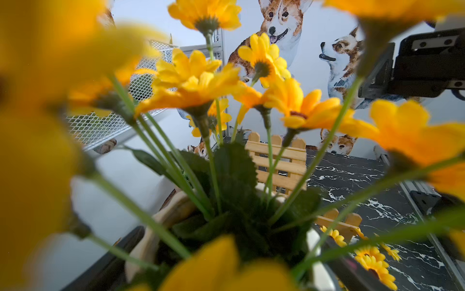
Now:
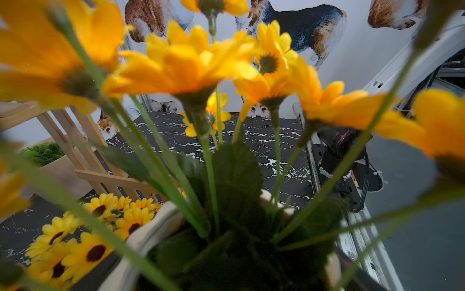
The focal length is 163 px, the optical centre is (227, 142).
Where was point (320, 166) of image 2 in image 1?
[431, 215]
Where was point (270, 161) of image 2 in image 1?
[370, 202]
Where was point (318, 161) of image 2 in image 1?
[426, 209]
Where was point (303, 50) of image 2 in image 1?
[396, 100]
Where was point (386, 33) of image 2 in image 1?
out of view
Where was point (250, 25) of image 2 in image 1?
[344, 76]
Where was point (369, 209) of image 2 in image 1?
out of view
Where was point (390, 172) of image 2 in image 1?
out of view
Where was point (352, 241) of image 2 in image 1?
out of view
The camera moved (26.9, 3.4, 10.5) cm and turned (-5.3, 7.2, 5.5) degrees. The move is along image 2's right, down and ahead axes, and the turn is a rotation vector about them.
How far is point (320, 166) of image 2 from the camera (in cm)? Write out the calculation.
Match in image 1: (431, 215)
Lens distortion: small
Without the rotation = (431, 215) rotated by (5.3, -7.2, -5.5) degrees = (385, 174)
Shift in x = 385 - 320 = 65 px
Pixels from centre = 385 - 227 = 158 px
Depth = (focal length * move right - pixels from centre * move ahead) / shift = (163 * 26.9 - 158 * 10.5) / 65 = (4384.7 - 1659) / 65 = 2725.7 / 65 = 41.9 cm
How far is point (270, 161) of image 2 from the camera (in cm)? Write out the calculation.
Match in image 1: (370, 202)
Lens distortion: small
Without the rotation = (370, 202) rotated by (5.3, -7.2, -5.5) degrees = (338, 169)
Shift in x = 338 - 270 = 68 px
Pixels from centre = 338 - 227 = 111 px
Depth = (focal length * move right - pixels from centre * move ahead) / shift = (163 * 26.9 - 111 * 10.5) / 68 = (4384.7 - 1165.5) / 68 = 3219.2 / 68 = 47.3 cm
